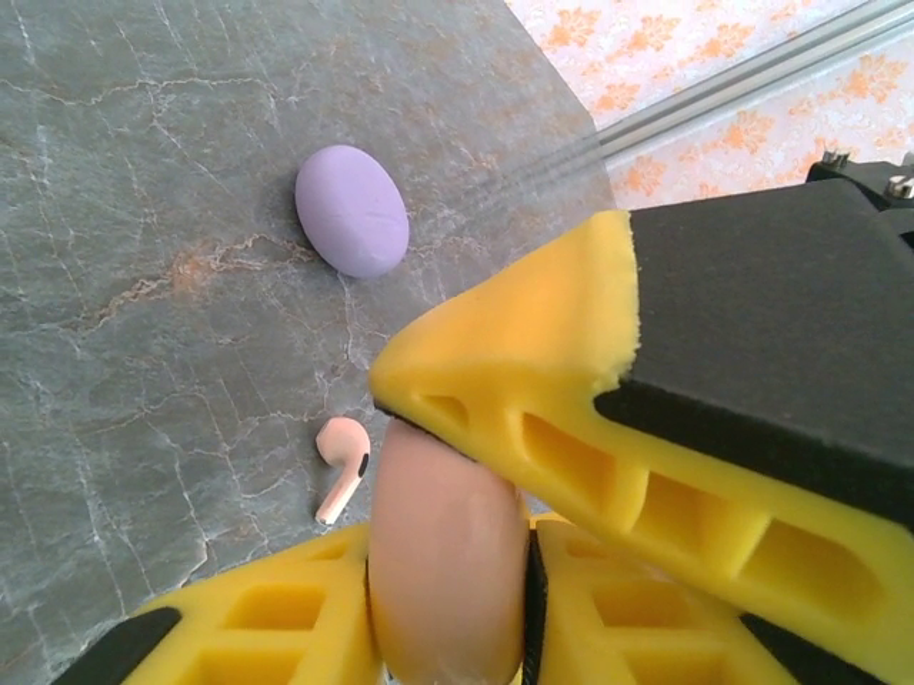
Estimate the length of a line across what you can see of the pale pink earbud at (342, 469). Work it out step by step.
Real span ≈ 2.8 cm
Endpoints: (342, 417), (342, 508)
Apparent span = 508 - 417 = 91 px
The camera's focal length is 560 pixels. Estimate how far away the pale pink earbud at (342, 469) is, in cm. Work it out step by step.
Depth = focal length * real span / apparent span = 560 * 2.8 / 91 = 17.2 cm
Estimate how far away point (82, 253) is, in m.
0.132
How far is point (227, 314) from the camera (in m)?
0.163
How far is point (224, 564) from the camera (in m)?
0.141
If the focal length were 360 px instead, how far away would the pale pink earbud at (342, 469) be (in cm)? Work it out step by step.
Depth = focal length * real span / apparent span = 360 * 2.8 / 91 = 11.1 cm
